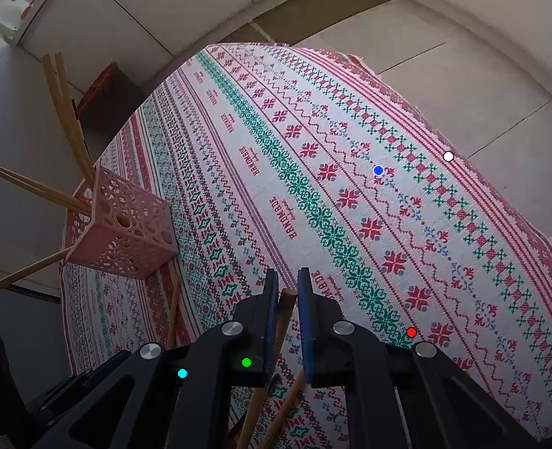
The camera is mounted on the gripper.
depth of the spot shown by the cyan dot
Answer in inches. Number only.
2.6
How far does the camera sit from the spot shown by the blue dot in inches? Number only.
7.2
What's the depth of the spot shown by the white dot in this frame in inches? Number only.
6.3
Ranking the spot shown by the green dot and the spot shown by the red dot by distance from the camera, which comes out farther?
spot shown by the red dot
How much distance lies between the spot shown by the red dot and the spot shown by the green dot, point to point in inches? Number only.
4.8
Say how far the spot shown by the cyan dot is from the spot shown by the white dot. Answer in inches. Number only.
8.0
